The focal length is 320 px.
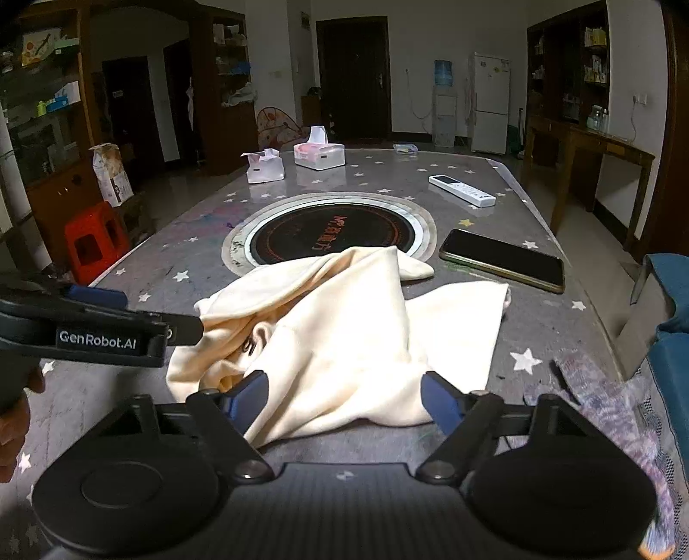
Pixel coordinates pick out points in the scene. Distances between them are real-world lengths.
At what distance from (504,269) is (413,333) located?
0.181m

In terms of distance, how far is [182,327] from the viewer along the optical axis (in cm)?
16.5

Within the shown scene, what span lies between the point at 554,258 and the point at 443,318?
236 mm

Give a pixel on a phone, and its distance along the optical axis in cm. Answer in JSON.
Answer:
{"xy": [502, 260], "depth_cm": 35.7}

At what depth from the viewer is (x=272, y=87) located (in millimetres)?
3427

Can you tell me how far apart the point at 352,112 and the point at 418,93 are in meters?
1.024

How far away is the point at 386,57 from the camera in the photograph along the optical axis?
360.7 centimetres

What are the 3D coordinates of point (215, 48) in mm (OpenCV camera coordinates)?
(-1474, -2864, 2609)

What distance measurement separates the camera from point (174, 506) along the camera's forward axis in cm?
4.0

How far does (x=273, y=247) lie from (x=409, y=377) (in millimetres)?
299

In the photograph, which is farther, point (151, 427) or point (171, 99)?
point (171, 99)

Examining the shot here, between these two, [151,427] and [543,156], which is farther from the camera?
[543,156]

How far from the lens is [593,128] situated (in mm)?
1653

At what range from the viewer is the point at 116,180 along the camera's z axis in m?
1.632

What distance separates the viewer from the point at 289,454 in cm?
19.5

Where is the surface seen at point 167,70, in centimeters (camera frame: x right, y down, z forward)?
(-258.3, -332.8, 323.0)

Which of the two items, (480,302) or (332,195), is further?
(332,195)

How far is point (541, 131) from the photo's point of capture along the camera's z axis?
1.769 m
